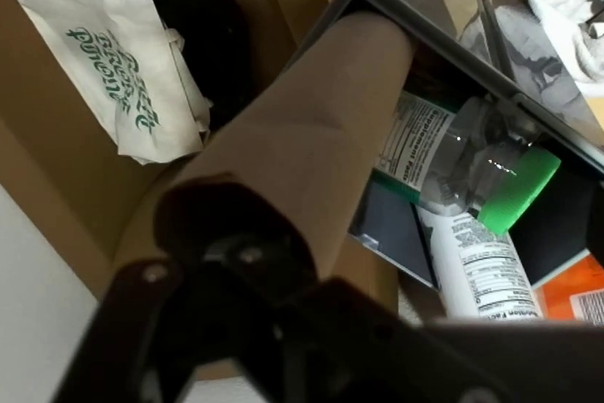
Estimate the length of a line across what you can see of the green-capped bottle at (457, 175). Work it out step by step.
Actual span ≈ 7.2 cm
Opposite edges: (439, 214), (492, 104)
Span in pixels = √((492 − 439)² + (214 − 104)²) = 122 px
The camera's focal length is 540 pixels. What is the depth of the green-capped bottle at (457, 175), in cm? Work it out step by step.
Depth = focal length × actual span ÷ span in pixels = 540 × 7.2 ÷ 122 = 31.9 cm
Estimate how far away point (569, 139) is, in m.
0.286
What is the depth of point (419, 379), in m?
0.073
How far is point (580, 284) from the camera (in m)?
0.545
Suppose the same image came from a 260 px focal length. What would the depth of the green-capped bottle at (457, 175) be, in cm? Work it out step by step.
Depth = focal length × actual span ÷ span in pixels = 260 × 7.2 ÷ 122 = 15.3 cm
